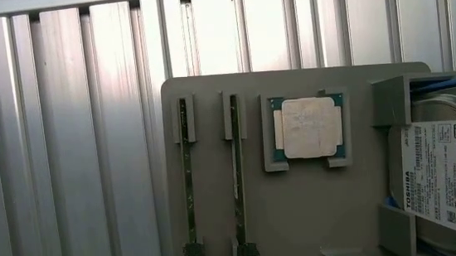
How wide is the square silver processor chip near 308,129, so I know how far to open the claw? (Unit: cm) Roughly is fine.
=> 4 cm
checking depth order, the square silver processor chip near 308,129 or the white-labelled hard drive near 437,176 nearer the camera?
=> the white-labelled hard drive
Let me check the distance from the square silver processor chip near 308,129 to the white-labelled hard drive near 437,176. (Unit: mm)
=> 82 mm
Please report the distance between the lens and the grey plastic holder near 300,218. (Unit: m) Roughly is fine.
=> 0.25 m
